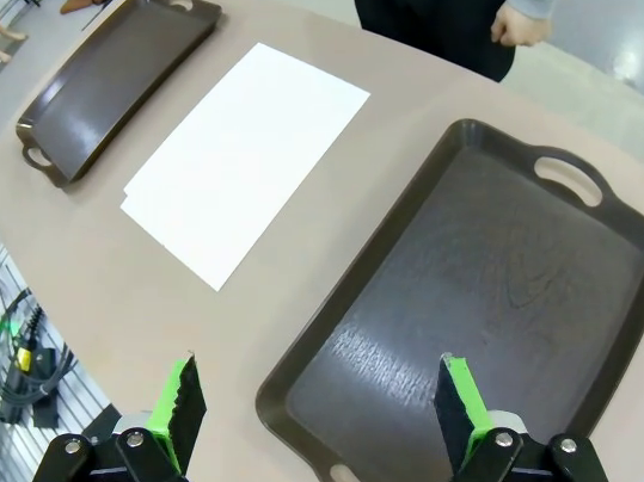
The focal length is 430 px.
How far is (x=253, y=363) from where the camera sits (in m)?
0.439

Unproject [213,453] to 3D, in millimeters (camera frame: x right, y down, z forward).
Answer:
(-116, 228, 414)

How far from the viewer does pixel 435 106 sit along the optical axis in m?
0.493

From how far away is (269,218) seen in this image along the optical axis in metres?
0.494

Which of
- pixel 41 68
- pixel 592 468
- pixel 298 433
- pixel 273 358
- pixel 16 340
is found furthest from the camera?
pixel 41 68

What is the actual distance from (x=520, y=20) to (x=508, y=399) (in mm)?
528

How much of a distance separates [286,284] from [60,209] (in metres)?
0.404

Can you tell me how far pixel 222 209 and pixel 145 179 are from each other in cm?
14.2

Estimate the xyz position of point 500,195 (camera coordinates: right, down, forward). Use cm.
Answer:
(19.1, -4.9, 43.6)

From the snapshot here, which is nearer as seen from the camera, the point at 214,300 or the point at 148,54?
the point at 214,300

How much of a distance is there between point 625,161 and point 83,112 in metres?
0.807

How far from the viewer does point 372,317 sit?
42.5 cm

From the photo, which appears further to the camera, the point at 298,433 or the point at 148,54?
the point at 148,54

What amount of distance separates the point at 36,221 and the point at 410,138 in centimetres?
58.5

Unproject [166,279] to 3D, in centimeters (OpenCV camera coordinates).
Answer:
(-18.8, 4.7, 50.0)

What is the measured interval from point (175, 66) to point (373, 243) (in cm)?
43.5

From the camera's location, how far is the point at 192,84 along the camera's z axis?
606 millimetres

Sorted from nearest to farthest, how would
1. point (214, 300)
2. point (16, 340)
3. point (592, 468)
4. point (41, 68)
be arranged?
point (592, 468) → point (214, 300) → point (16, 340) → point (41, 68)

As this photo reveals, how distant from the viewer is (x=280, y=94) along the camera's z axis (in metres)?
0.556

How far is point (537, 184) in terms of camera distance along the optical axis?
1.410 ft

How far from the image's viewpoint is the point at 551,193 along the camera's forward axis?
42.2 centimetres

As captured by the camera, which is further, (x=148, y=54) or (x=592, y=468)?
(x=148, y=54)

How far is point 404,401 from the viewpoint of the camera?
391 millimetres
